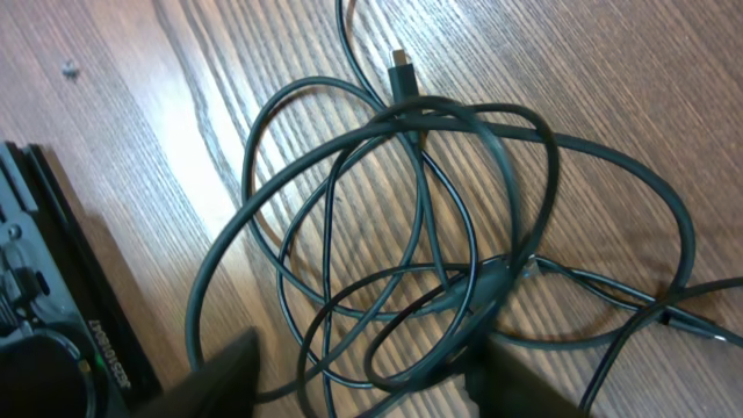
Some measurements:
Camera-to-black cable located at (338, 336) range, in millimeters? about 203 mm
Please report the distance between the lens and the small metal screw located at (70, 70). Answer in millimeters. about 238 mm
